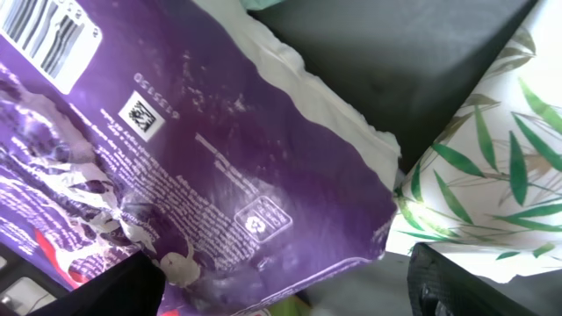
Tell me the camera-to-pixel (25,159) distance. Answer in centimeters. Looks like 7.0 centimetres.
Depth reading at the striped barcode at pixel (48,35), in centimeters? I'd say 6.2 centimetres.
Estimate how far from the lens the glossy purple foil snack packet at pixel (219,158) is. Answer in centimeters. I'd estimate 6.9 centimetres.
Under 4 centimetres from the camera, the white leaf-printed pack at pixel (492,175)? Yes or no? No
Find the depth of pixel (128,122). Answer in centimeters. 6.6 centimetres.
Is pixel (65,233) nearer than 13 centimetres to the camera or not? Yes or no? Yes
